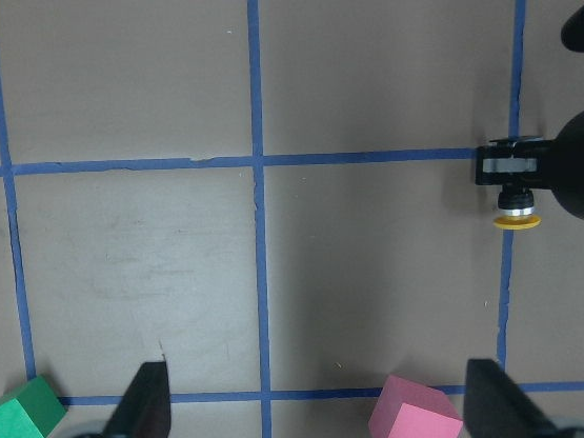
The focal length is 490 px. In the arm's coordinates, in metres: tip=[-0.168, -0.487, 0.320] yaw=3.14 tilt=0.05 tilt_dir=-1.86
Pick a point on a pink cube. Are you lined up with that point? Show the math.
Pink cube: pixel (416, 423)
Going straight down, the gripper lands at: (295, 241)
Error right in the image ≈ 0.104 m
Error up in the image ≈ -0.158 m
Image right, in the arm's axes = (cos(yaw), sin(yaw)) = (cos(3.14), sin(3.14)) = (-1.000, 0.002)
Image up, in the arm's axes = (-sin(yaw), cos(yaw)) = (-0.002, -1.000)
Move = error right × image right + error up × image up = 0.104 × (-1.000, 0.002) + (-0.158) × (-0.002, -1.000) = (-0.104, 0.158) m
Goal = tip + move = (-0.168, -0.487) + (-0.104, 0.158) = (-0.272, -0.329) m
Distance to move = √((-0.104)² + 0.158²) = 0.189 m
Lined up (within 0.02 m)? 0.189 ≥ 0.02, so no
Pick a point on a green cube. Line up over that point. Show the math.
Green cube: pixel (25, 415)
Going straight down, the gripper lands at: (295, 241)
Error right in the image ≈ -0.250 m
Error up in the image ≈ -0.150 m
Image right, in the arm's axes = (cos(yaw), sin(yaw)) = (cos(3.14), sin(3.14)) = (-1.000, 0.002)
Image up, in the arm's axes = (-sin(yaw), cos(yaw)) = (-0.002, -1.000)
Move = error right × image right + error up × image up = -0.250 × (-1.000, 0.002) + (-0.150) × (-0.002, -1.000) = (0.250, 0.149) m
Goal = tip + move = (-0.168, -0.487) + (0.250, 0.149) = (0.082, -0.338) m
Distance to move = √(0.250² + 0.149²) = 0.291 m
Lined up before the move (within 0.02 m)? 0.291 ≥ 0.02, so no
